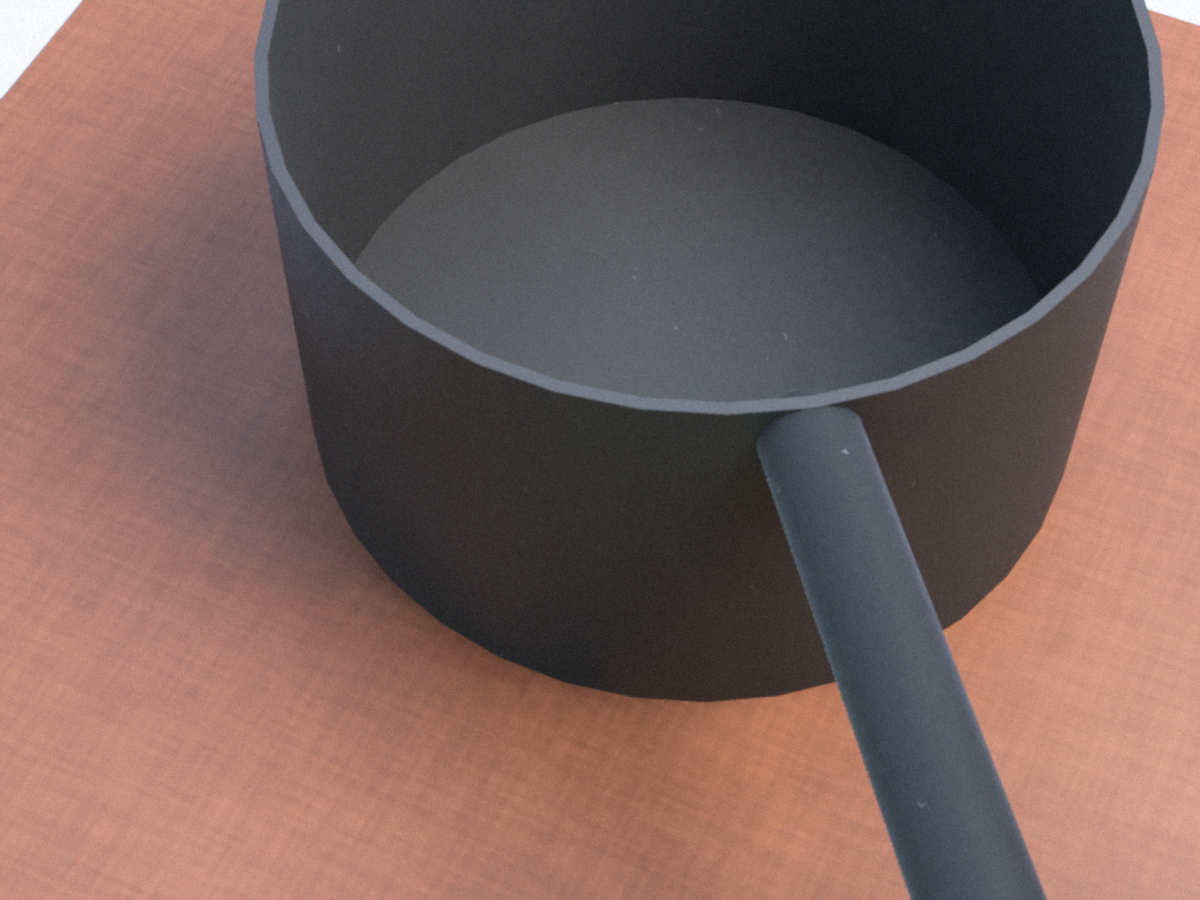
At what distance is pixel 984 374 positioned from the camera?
53.9 cm

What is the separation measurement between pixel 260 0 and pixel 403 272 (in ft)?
0.376

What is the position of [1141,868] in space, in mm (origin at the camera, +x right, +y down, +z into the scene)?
(121, 94, 591)

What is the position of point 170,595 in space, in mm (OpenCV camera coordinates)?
(-103, 35, 633)

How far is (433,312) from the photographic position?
2.233 ft

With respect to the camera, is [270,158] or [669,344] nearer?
[270,158]

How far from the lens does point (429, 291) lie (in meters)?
0.685

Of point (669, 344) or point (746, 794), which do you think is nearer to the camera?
point (746, 794)

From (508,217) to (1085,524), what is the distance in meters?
0.173

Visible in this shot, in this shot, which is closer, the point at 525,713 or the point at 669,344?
the point at 525,713

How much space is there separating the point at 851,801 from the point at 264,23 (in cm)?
21.9

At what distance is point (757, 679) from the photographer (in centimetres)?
61.0

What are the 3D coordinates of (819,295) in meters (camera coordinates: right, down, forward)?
(0.057, -0.040, 0.685)

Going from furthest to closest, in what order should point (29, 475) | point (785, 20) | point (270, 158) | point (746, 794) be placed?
1. point (785, 20)
2. point (29, 475)
3. point (746, 794)
4. point (270, 158)

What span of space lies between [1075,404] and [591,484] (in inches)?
4.89

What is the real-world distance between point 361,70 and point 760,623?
175 millimetres

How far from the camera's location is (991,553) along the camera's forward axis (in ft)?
2.019

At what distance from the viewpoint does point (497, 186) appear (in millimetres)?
707

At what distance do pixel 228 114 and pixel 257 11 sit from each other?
41 millimetres

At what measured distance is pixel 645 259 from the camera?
692mm

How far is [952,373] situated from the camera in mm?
531

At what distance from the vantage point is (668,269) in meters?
0.690

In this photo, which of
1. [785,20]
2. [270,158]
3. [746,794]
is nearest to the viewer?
[270,158]
